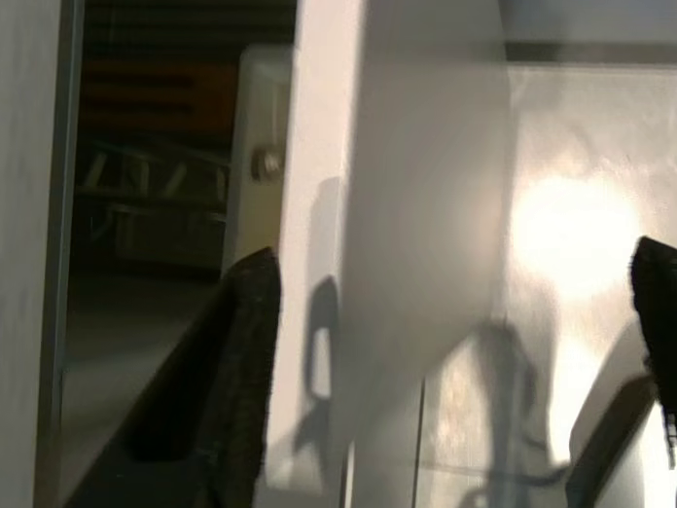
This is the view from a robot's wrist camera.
<question>In this image, which is closer: the surface at (601,162) or the surface at (612,4)?</question>
<answer>the surface at (612,4)</answer>
<question>Of the surface at (19,302) and the surface at (650,222), which lies nearer to the camera?</question>
<answer>the surface at (19,302)</answer>
<question>Can you tell me which is farther away, the surface at (616,251) or the surface at (566,17)?</question>
<answer>the surface at (616,251)</answer>
